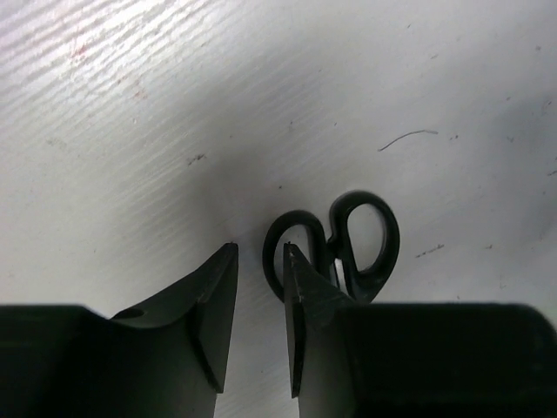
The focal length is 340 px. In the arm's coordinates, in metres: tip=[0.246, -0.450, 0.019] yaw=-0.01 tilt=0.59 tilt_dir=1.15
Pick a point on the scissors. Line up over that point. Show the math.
Scissors: at (331, 252)
Where the gripper would land: (258, 249)
Error right in the image: about 0.033 m
Error up in the image: about -0.005 m
Image right, in the arm's axes = (cos(yaw), sin(yaw)) = (cos(-0.01), sin(-0.01)) = (1.000, -0.010)
Image up, in the arm's axes = (-sin(yaw), cos(yaw)) = (0.010, 1.000)
Move = error right * image right + error up * image up = 0.033 * (1.000, -0.010) + (-0.005) * (0.010, 1.000) = (0.033, -0.005) m
Goal = tip + move = (0.246, -0.450) + (0.033, -0.005) = (0.279, -0.455) m
Distance to move = sqrt(0.033^2 + (-0.005)^2) = 0.033 m
Lined up already (within 0.02 m)? 0.033 >= 0.02, so no
